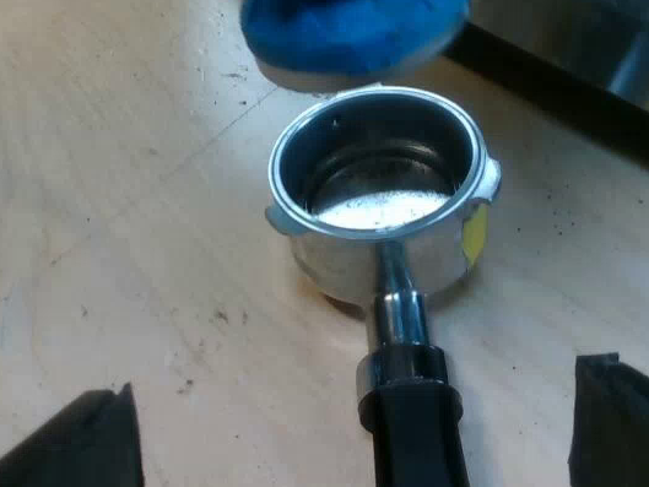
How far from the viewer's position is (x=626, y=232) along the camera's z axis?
0.774ft

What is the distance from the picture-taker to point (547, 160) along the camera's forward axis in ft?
0.84

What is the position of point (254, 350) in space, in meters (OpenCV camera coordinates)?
(-0.020, 0.031, 0.217)

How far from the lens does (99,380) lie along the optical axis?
21.4cm

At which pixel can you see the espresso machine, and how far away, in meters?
(622,27), 0.225 meters

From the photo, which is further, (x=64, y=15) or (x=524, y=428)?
(x=64, y=15)

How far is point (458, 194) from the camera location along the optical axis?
0.631 ft

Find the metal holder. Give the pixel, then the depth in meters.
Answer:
(357, 268), 0.201 meters

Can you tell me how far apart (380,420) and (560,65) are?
136mm

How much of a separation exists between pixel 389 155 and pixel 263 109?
0.06 m

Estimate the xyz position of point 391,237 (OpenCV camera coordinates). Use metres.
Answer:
(0.017, -0.002, 0.190)

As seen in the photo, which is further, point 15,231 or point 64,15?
point 64,15

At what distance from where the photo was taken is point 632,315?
0.715ft

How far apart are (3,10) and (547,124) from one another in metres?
0.23

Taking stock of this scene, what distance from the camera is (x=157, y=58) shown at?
0.30 m

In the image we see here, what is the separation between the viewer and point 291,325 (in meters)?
0.22

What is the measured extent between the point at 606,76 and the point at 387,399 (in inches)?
5.07

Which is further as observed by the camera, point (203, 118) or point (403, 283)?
point (203, 118)

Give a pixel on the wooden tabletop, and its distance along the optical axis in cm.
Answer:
[81, 199], 25.5 cm

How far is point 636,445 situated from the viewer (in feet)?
0.28
